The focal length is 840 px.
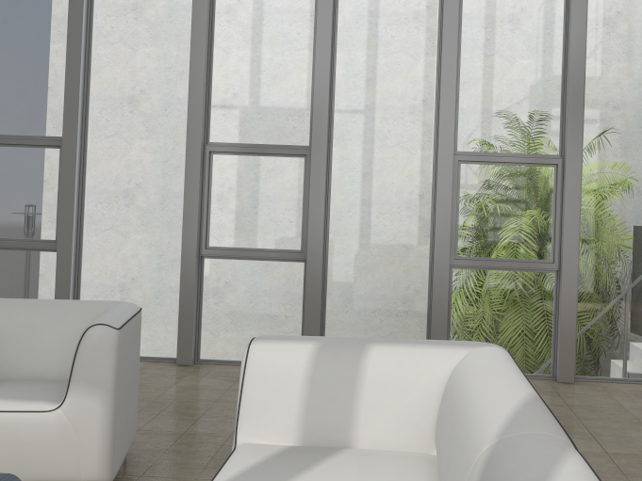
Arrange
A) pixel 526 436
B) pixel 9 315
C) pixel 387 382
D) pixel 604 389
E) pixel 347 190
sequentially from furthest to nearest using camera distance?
pixel 347 190 → pixel 604 389 → pixel 9 315 → pixel 387 382 → pixel 526 436

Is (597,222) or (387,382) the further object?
(597,222)

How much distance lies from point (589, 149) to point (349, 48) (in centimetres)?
191

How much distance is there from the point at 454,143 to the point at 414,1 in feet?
3.59

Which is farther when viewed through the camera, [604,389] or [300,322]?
[300,322]

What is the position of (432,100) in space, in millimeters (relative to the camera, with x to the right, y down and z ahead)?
(814, -1028, 6039)

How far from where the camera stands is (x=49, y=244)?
6.34m

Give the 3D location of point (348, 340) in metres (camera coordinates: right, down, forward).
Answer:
(0.10, 0.36, 3.01)

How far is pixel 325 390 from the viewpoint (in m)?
2.91

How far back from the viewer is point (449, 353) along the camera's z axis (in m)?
2.92

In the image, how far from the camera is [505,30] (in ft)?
19.6

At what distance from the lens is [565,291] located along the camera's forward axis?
588 centimetres

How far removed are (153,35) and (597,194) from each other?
11.4ft

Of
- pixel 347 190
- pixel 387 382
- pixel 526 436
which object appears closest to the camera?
pixel 526 436

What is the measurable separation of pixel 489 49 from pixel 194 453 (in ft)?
11.7

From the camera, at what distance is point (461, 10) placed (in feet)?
19.6

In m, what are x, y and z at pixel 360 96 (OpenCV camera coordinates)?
(0.29, -1.06, 6.09)

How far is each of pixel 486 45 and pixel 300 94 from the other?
4.65 feet

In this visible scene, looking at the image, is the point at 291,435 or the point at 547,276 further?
the point at 547,276

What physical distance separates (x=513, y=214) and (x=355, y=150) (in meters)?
1.24

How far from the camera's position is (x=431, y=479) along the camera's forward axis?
2.54 m

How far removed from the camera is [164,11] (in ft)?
20.4

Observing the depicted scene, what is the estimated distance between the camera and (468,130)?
19.8 ft
